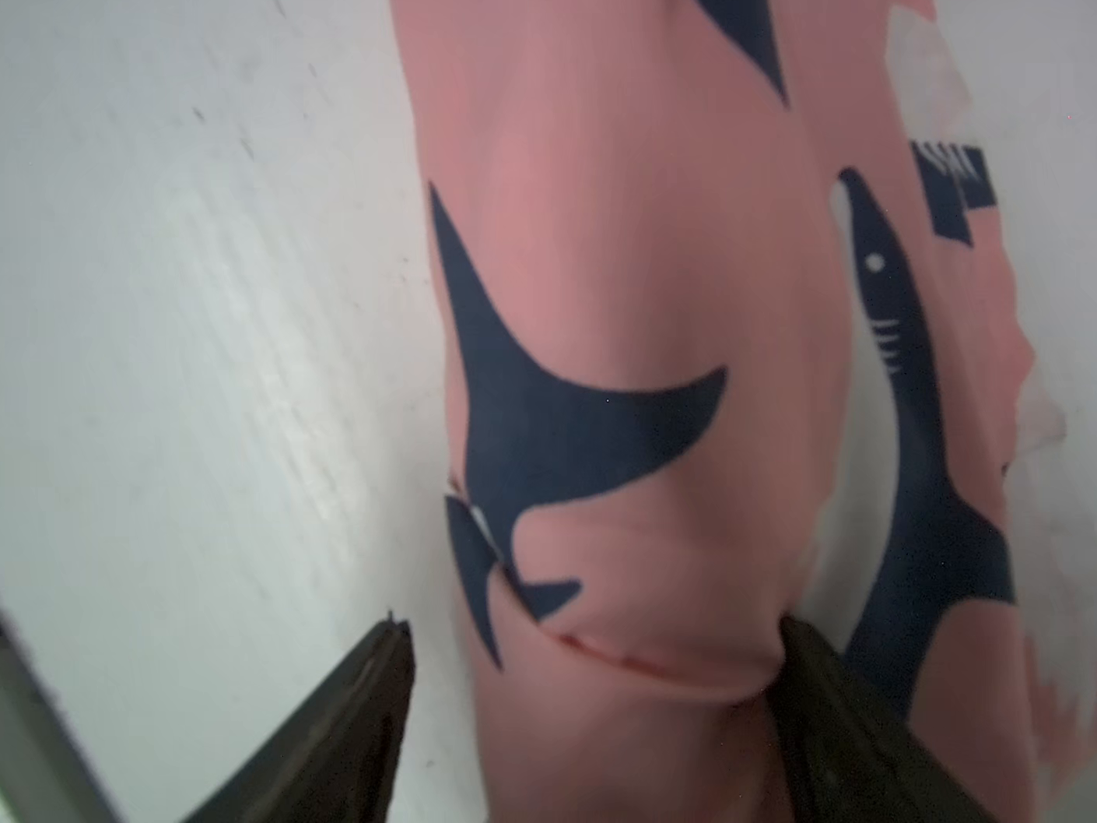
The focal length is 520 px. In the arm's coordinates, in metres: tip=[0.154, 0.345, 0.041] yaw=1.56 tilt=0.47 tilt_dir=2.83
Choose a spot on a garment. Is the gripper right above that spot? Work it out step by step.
Garment: at (647, 61)
Where the gripper would land: (560, 578)
Gap right in the image ~ 0.005 m
Gap up in the image ~ 0.089 m
Image right, in the arm's axes = (cos(yaw), sin(yaw)) = (cos(1.56), sin(1.56)) = (0.011, 1.000)
Image up, in the arm's axes = (-sin(yaw), cos(yaw)) = (-1.000, 0.011)
Move = gap right * image right + gap up * image up = 0.005 * (0.011, 1.000) + 0.089 * (-1.000, 0.011) = (-0.089, 0.006) m
New position = tip + move = (0.154, 0.345) + (-0.089, 0.006) = (0.065, 0.351) m
Distance to move = sqrt((-0.089)**2 + 0.006**2) = 0.089 m
Lined up (within 0.02 m)? 0.089 >= 0.02, so no
